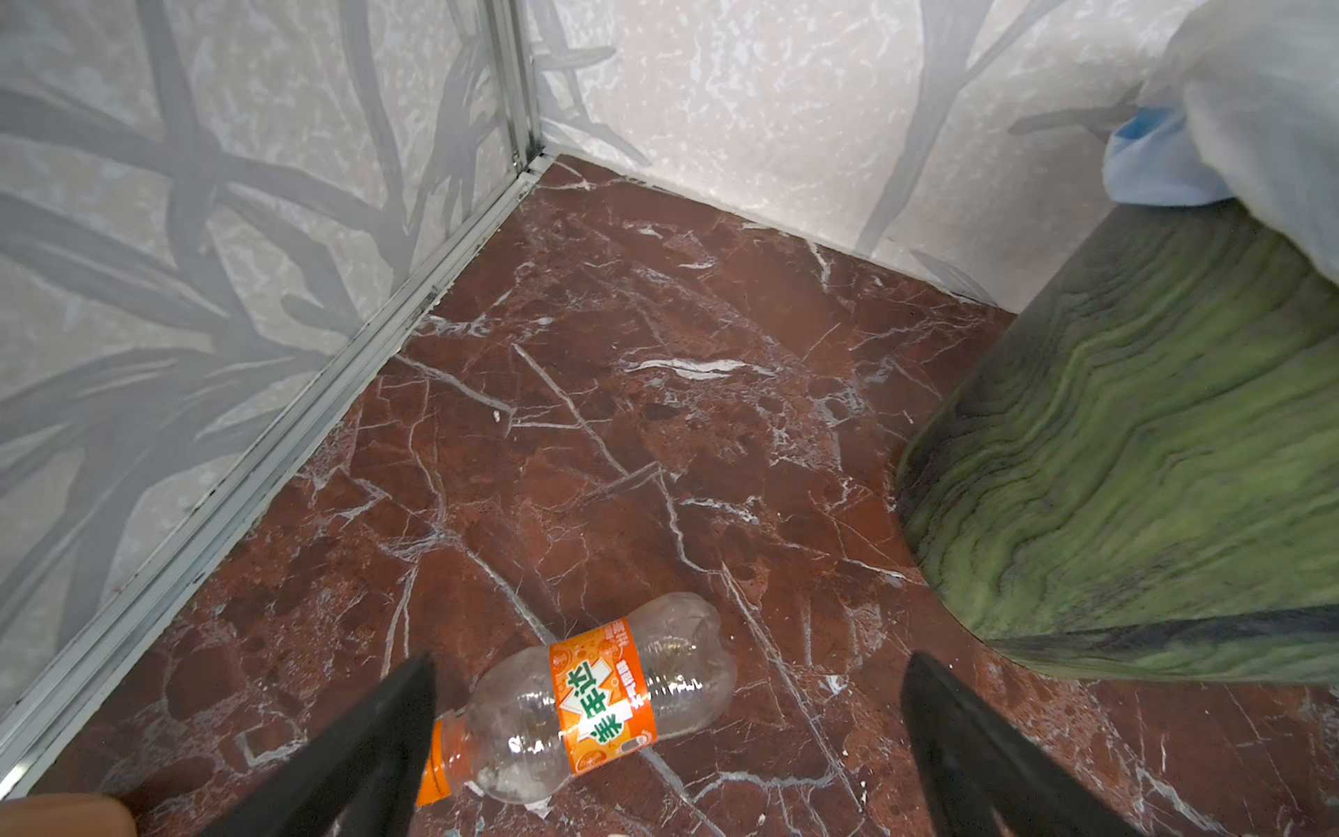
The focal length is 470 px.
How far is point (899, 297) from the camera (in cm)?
44.6
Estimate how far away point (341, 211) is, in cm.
37.4
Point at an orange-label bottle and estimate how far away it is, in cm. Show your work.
Pixel: (607, 719)
Endpoints: (558, 709), (645, 684)
Size in the image = √((645 − 558)² + (709 − 684)²) = 91 px
Real size ≈ 4.1 cm
Distance = focal length × real size / size in the image = 470 × 4.1 / 91 = 21.2 cm
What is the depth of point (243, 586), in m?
0.280
